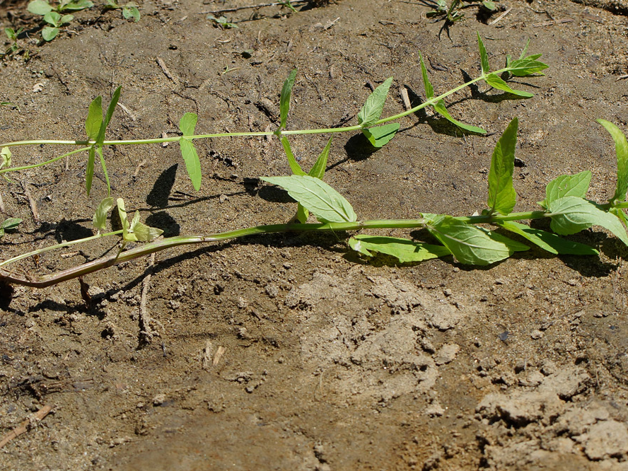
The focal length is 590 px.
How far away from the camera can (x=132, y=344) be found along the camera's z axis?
6.53 feet

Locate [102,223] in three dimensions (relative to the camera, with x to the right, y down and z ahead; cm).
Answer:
(-76, -4, 207)

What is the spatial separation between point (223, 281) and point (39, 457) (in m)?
0.81

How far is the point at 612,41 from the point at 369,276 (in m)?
1.93

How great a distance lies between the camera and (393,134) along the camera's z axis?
259 centimetres

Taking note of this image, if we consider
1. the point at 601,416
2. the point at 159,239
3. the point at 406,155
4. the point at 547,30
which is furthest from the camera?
the point at 547,30

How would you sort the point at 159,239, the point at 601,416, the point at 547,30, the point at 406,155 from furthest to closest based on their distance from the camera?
1. the point at 547,30
2. the point at 406,155
3. the point at 159,239
4. the point at 601,416

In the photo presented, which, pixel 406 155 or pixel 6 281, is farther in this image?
pixel 406 155

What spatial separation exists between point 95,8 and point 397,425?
271 centimetres

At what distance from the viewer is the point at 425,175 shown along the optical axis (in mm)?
2476

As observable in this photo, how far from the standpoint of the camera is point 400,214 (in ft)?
7.66

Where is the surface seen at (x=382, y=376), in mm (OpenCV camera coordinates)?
(219, 451, 1890)

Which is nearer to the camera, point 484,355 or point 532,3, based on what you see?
point 484,355

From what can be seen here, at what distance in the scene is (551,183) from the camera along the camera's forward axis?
222 centimetres

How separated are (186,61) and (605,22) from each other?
2.17 metres

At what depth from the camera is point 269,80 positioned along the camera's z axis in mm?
2834

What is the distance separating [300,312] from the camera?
6.68ft

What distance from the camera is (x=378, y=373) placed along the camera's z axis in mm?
1897

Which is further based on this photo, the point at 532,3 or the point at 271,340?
the point at 532,3

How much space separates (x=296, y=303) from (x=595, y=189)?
132cm

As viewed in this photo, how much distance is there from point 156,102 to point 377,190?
113cm

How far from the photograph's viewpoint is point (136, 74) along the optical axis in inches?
112

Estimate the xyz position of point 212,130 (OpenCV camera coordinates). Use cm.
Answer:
(-46, -47, 261)
